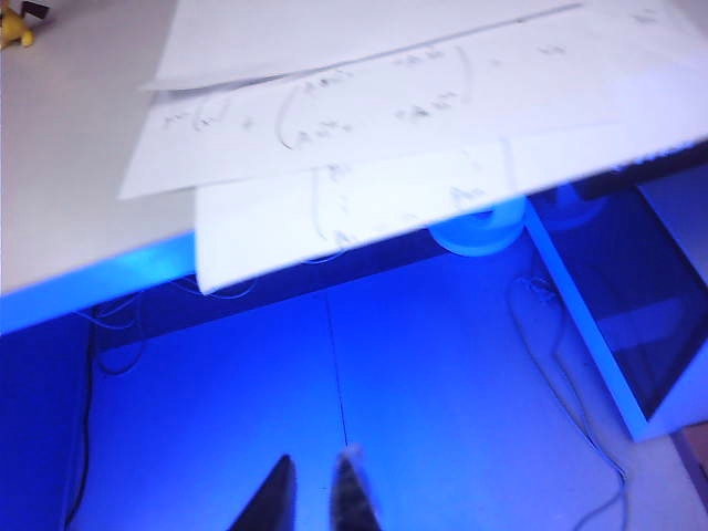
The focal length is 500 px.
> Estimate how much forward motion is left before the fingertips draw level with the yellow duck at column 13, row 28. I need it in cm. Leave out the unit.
29.5
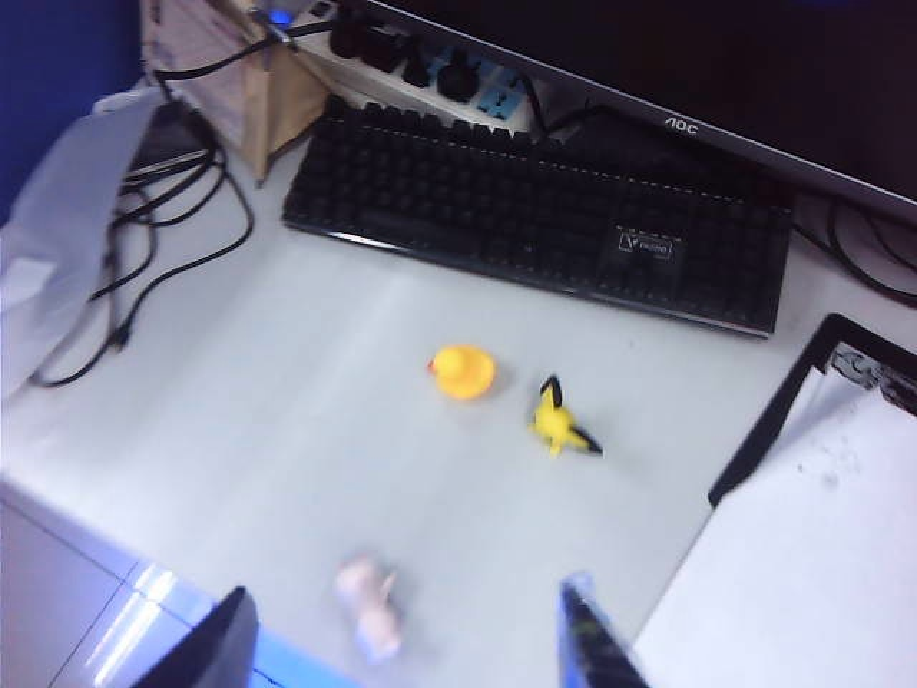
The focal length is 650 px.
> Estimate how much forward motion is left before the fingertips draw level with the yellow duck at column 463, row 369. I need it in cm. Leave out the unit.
36.2
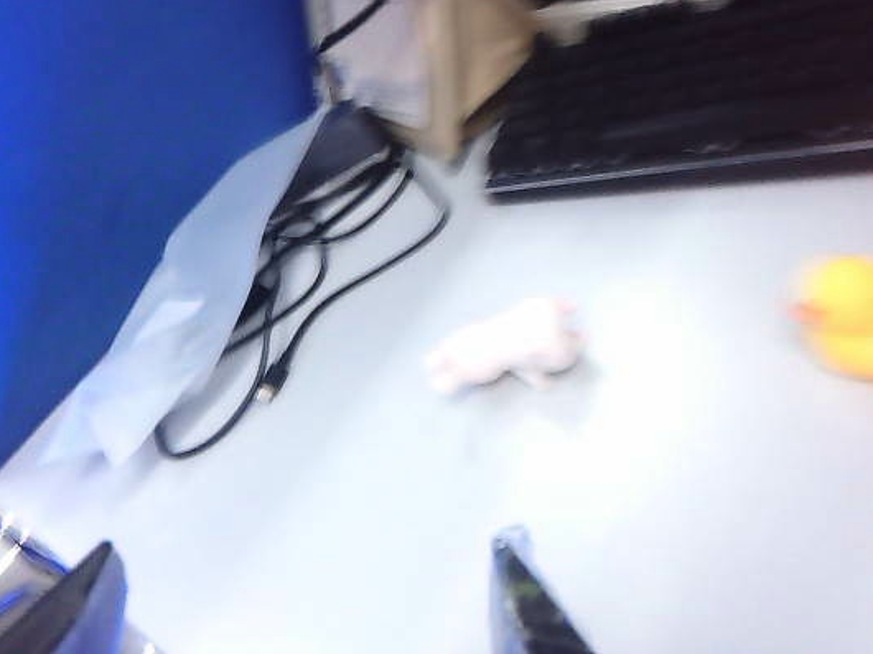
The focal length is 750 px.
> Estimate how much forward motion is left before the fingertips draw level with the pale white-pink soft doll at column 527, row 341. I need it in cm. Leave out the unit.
21.3
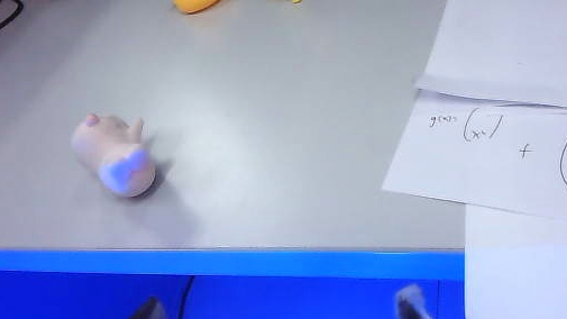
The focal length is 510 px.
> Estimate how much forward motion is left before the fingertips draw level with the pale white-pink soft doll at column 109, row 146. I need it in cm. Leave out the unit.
15.9
